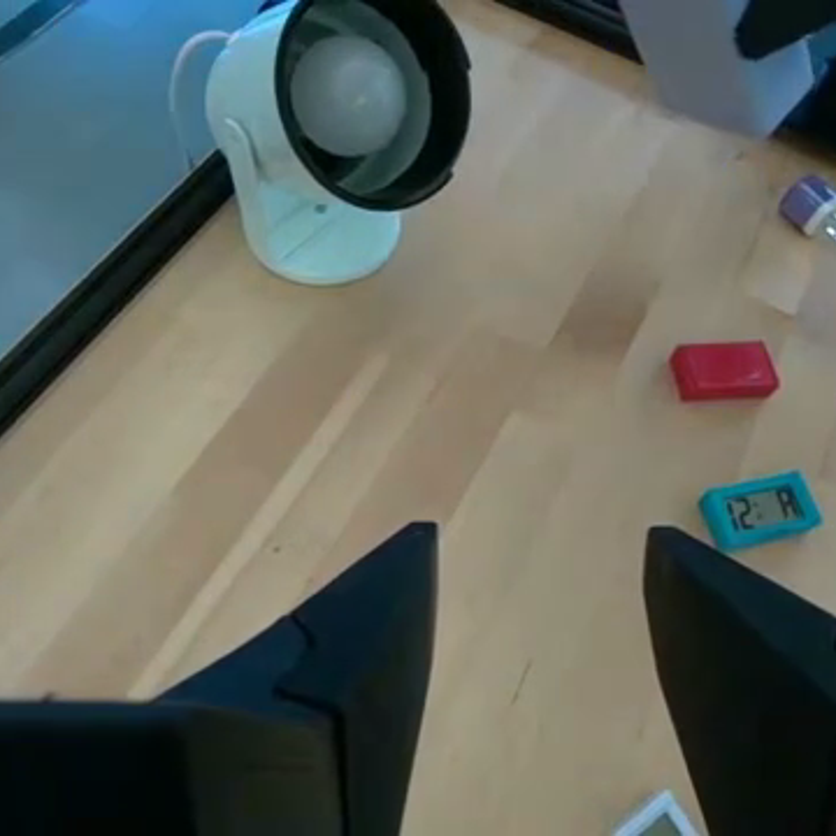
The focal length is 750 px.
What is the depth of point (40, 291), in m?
1.48
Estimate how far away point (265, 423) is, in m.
0.44
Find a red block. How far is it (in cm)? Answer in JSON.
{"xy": [723, 370], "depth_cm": 47.9}
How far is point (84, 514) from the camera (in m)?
0.40
